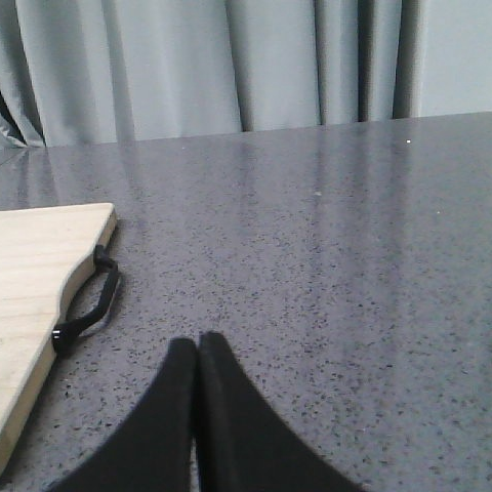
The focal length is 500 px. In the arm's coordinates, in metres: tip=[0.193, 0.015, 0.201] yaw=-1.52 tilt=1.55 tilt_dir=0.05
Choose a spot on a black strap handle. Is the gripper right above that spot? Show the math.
Black strap handle: pixel (66, 332)
Where the gripper would land: below the picture
Offset right in the picture: about -0.082 m
Offset up in the picture: about 0.134 m
Picture right, in the arm's axes = (cos(yaw), sin(yaw)) = (cos(-1.52), sin(-1.52)) = (0.051, -0.999)
Picture up, in the arm's axes = (-sin(yaw), cos(yaw)) = (0.999, 0.051)
Move = offset right * picture right + offset up * picture up = -0.082 * (0.051, -0.999) + 0.134 * (0.999, 0.051) = (0.130, 0.089) m
Goal = tip + move = (0.193, 0.015) + (0.130, 0.089) = (0.323, 0.104) m
Distance to move = sqrt(0.130^2 + 0.089^2) = 0.158 m
Lined up (within 0.02 m)? 0.158 >= 0.02, so no
